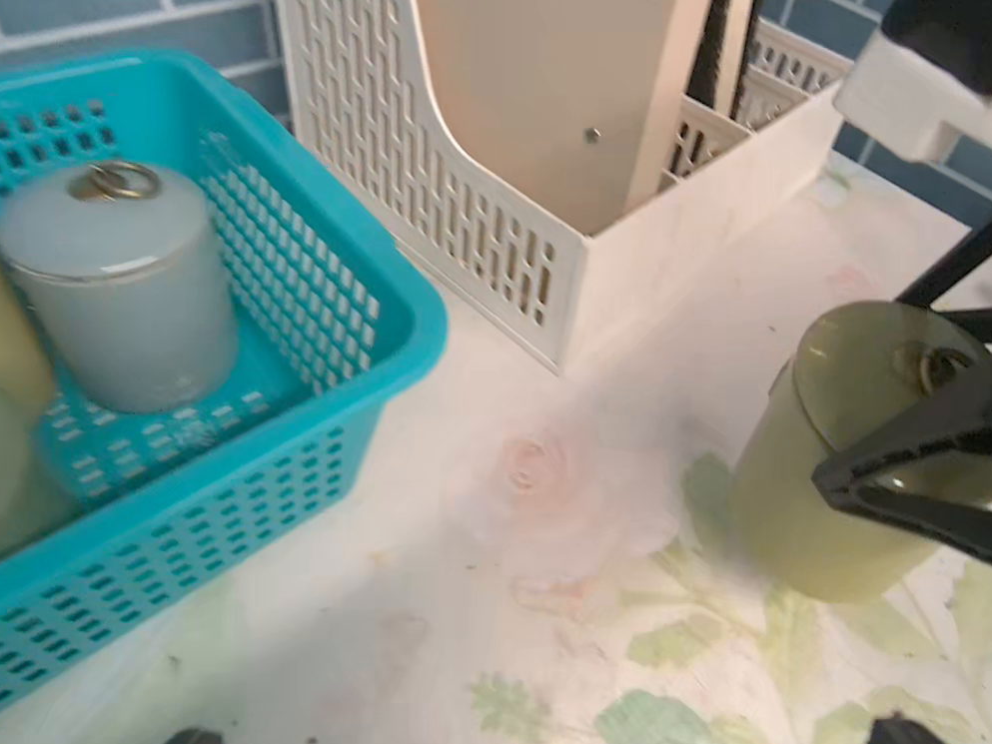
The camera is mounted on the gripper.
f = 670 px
- What forward distance along the gripper's pointing direction separates the fingertips from the tea canister at column 110, row 247 (centimetres)? Return JSON.
- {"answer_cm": 20.1}
- In gripper-forward terms, how far away is the teal basket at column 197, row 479 from the tips (centimetres)? Return JSON.
- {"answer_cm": 9.7}
- How far should the end effector advance along its axis to be level with the cream perforated rack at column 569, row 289 (centimetres)? Return JSON.
- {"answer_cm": 26.0}
- In the eye-in-hand camera, how far vertically is the tea canister at column 110, row 247 from the gripper's approach line (centimetres)? Return JSON. Count up as positive.
- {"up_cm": 0.1}
- I need to center on the teal basket. Shift left or right? Return JSON.
- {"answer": "left"}
